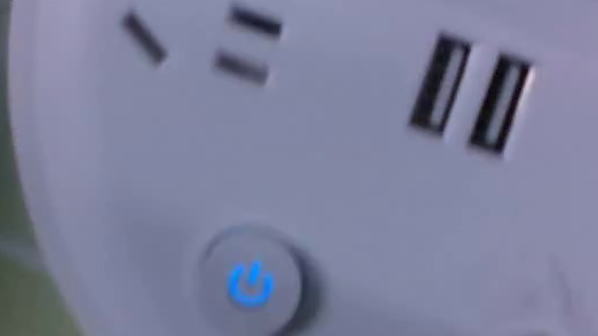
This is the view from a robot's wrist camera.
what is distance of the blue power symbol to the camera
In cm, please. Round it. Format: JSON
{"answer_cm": 15}
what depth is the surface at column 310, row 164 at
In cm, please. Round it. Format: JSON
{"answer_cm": 15}
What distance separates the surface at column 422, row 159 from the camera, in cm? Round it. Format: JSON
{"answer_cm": 15}
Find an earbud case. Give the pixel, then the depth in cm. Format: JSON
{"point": null, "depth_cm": null}
